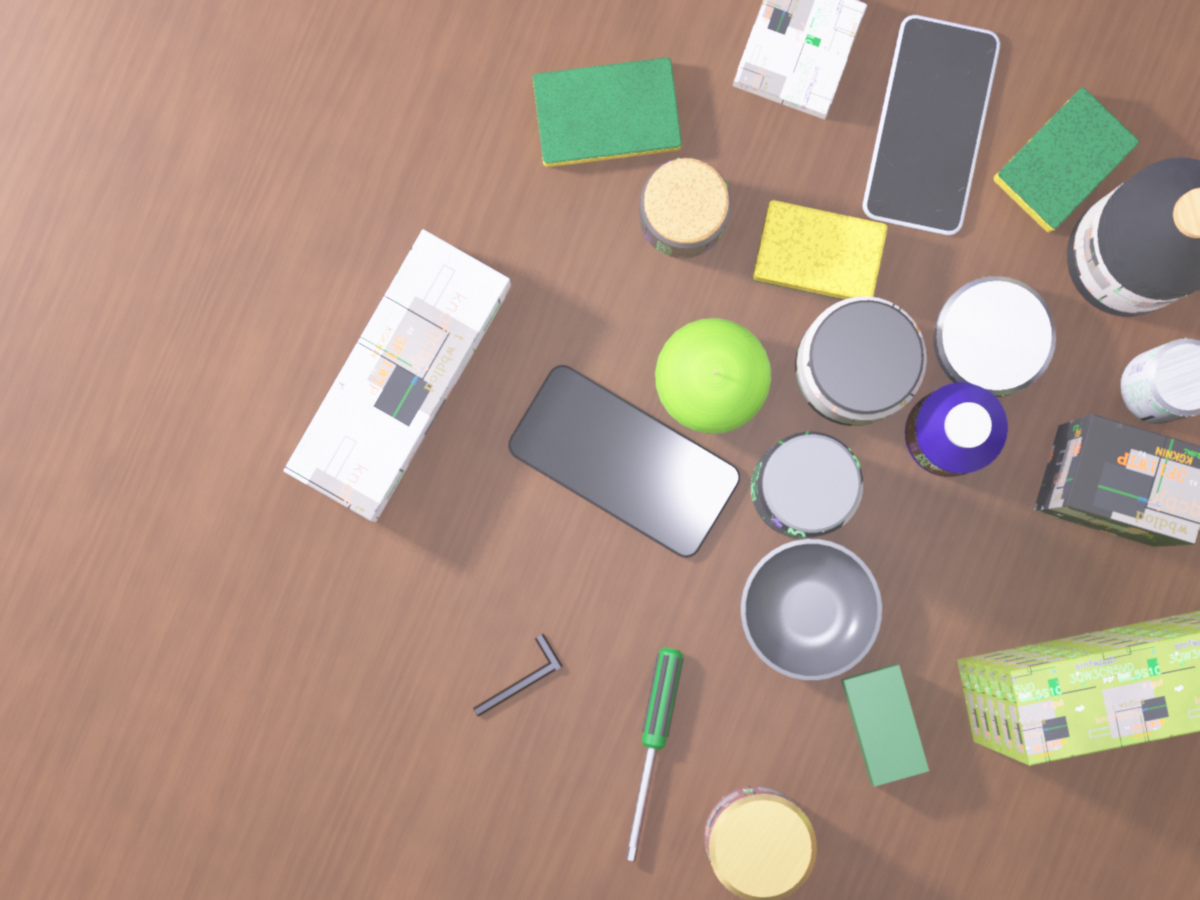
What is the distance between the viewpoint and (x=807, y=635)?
256.9 centimetres

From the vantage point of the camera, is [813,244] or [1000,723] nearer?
[1000,723]

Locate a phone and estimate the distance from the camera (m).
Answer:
(624,461), 2.568 m

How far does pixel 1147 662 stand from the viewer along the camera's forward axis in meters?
2.25

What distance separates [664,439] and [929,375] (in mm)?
197

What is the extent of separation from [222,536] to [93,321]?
181 mm

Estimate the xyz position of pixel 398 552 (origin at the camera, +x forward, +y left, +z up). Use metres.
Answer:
(2.574, 0.145, -0.074)

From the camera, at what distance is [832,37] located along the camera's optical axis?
255.9 centimetres

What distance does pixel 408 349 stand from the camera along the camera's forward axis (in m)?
2.51

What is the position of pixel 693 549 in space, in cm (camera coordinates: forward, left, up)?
(256.6, -6.7, -7.1)

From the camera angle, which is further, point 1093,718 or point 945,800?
point 945,800

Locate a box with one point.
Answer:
(398, 376)

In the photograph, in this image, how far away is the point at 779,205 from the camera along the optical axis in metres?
2.54

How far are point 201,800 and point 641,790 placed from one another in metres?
0.32

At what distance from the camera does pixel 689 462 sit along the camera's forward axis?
8.427 ft

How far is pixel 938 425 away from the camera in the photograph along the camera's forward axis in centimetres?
246.2

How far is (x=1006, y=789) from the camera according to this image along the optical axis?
256.9 centimetres

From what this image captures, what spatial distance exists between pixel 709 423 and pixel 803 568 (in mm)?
134
